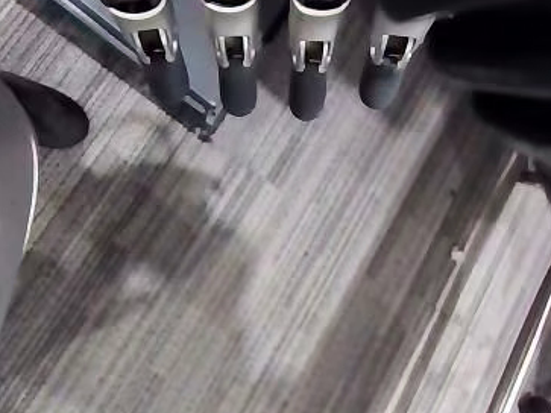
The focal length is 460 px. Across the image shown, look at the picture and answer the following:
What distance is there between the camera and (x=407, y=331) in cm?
77.2

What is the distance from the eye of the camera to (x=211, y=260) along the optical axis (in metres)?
0.631

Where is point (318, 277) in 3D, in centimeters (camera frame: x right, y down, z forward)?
(6.6, 10.7, 69.9)

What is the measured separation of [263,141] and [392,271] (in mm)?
305

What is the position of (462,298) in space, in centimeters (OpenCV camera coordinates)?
(33.8, 16.6, 82.3)

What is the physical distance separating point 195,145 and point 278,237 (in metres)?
0.176

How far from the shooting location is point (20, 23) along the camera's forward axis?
0.533 m

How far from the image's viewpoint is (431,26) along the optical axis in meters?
0.080

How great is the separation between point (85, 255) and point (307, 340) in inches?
13.22

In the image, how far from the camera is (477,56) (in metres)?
0.070

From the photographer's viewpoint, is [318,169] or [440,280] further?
[440,280]

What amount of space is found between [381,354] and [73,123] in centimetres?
56.6

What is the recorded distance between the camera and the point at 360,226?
73.0cm

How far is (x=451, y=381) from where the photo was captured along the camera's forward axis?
81.6 centimetres

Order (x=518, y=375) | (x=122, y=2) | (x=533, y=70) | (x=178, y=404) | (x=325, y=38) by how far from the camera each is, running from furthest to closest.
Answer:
(x=518, y=375)
(x=178, y=404)
(x=325, y=38)
(x=122, y=2)
(x=533, y=70)

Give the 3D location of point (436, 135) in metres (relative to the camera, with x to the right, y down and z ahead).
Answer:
(0.276, -0.120, 0.788)

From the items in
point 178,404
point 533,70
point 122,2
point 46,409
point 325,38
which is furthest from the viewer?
point 178,404

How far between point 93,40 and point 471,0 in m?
0.579

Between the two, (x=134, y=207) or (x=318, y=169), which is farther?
(x=318, y=169)

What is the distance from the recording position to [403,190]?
2.500ft

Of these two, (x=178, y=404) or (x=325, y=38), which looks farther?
(x=178, y=404)

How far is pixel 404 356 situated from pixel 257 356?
0.271 metres

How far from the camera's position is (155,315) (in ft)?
1.973
